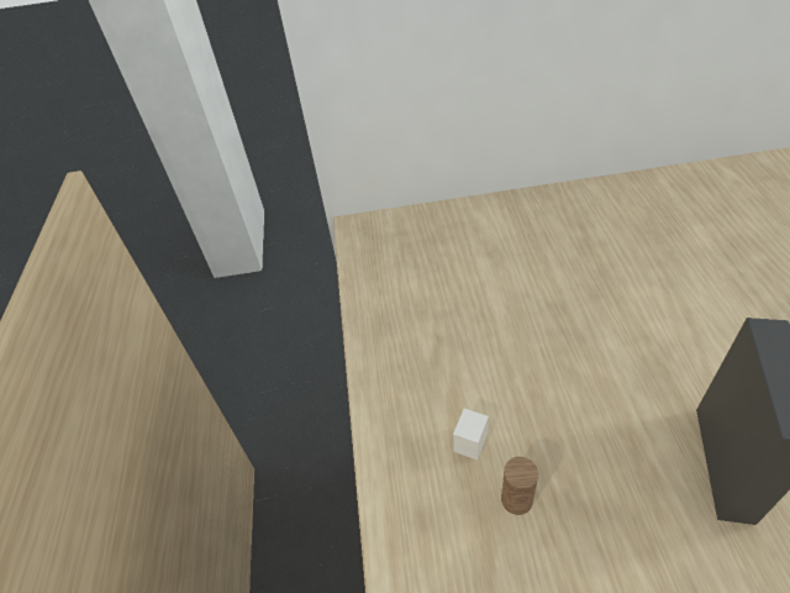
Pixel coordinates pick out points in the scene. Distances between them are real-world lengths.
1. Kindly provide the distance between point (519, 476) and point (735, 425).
20.7 centimetres
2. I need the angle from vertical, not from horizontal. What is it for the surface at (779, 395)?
90°
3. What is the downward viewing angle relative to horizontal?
47°
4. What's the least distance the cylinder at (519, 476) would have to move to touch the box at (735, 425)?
17.7 centimetres
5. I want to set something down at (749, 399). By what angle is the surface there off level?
90°
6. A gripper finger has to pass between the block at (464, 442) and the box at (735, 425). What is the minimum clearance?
22.9 centimetres
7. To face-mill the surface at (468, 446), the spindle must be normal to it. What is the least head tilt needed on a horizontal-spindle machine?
1°
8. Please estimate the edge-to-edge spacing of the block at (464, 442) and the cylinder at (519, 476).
4.2 centimetres
